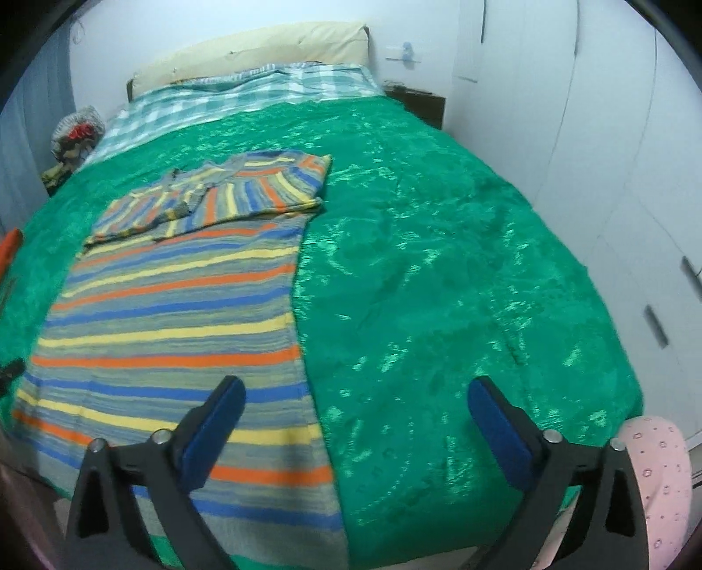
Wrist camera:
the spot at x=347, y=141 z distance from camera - 45.0 centimeters.
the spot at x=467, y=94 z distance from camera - 135.5 centimeters.
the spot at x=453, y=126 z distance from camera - 167.2 centimeters.
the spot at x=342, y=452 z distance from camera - 14.1 centimeters.
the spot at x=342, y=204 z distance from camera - 29.8 centimeters.
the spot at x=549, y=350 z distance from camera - 17.6 centimeters.
